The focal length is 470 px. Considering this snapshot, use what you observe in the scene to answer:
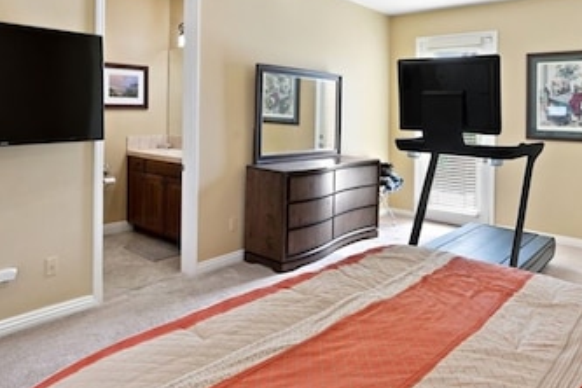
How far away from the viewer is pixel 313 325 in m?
1.53

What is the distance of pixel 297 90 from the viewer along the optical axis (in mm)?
4634

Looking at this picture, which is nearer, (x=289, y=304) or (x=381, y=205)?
(x=289, y=304)

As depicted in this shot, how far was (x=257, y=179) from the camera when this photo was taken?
4143mm

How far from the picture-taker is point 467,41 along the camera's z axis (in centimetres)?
536

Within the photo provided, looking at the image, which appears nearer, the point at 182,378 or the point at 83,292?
the point at 182,378

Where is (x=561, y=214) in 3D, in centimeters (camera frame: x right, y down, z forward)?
(285, 18, 501)

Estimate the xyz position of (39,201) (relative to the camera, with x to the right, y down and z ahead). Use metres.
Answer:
(-1.55, 0.03, 2.95)

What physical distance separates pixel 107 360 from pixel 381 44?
543 centimetres

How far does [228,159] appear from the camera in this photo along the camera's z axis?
4.09 metres

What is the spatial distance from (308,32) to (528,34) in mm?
2411

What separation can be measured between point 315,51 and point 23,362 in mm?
3639

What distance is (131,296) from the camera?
138 inches

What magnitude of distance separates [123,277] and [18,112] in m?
1.69

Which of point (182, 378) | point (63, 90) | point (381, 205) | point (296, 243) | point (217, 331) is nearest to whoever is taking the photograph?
point (182, 378)

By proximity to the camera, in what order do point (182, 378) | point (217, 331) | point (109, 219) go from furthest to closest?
point (109, 219) → point (217, 331) → point (182, 378)

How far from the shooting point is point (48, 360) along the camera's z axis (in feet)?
8.73

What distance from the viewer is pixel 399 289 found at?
184cm

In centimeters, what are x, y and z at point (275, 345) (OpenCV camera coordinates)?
(-4, 41, 140)

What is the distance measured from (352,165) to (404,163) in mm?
1872

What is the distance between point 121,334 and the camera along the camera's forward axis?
9.68 ft

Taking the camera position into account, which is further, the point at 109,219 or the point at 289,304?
the point at 109,219

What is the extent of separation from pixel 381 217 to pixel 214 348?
4.82 meters
